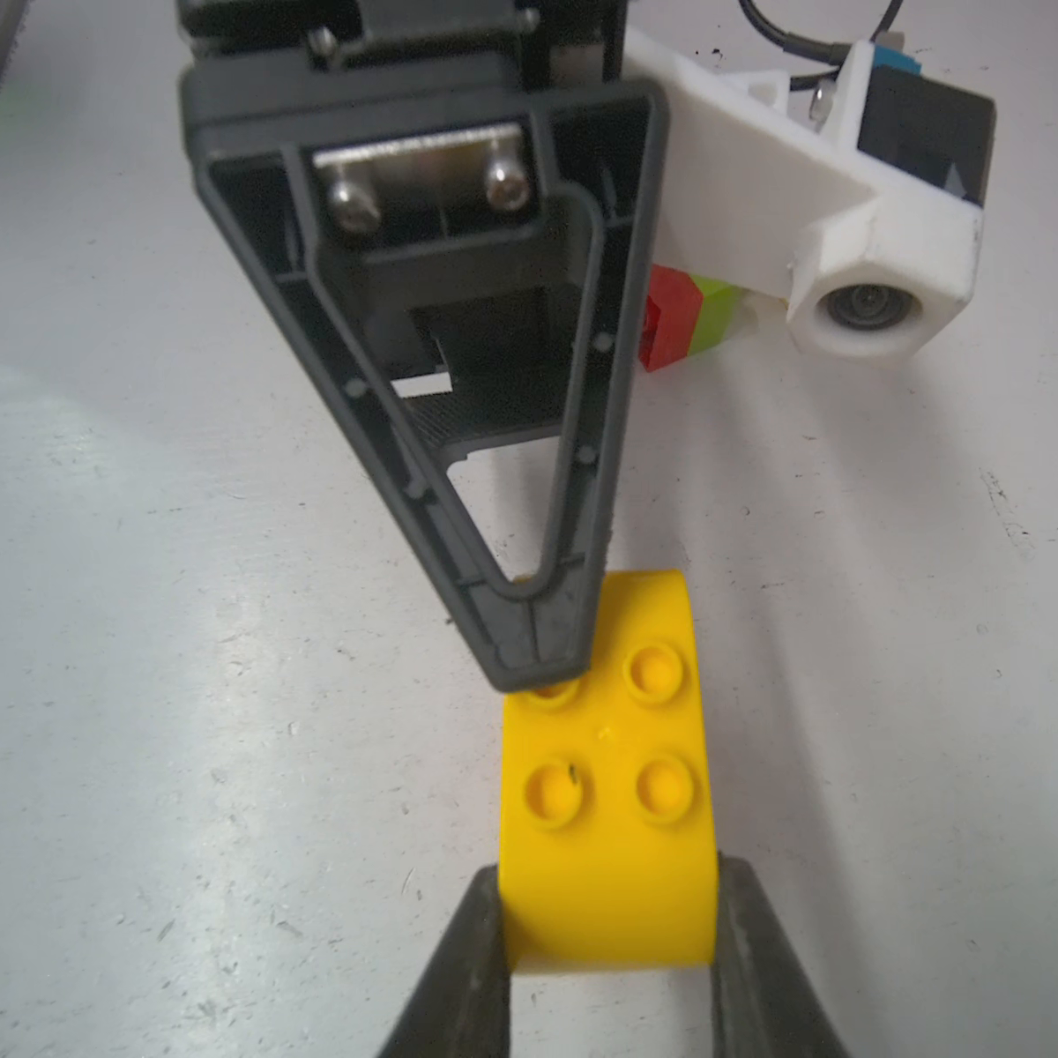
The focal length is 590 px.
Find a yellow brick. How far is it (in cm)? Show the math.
Position in the image: (610, 853)
Edge pixels: (503, 774), (706, 767)
Span in the image = √((706 − 503)² + (774 − 767)²) = 203 px
Actual span ≈ 3.0 cm
Distance from the camera = focal length × actual span ÷ span in the image = 590 × 3.0 ÷ 203 = 8.7 cm
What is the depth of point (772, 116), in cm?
10.4
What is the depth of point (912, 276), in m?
0.116
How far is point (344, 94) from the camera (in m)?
0.076
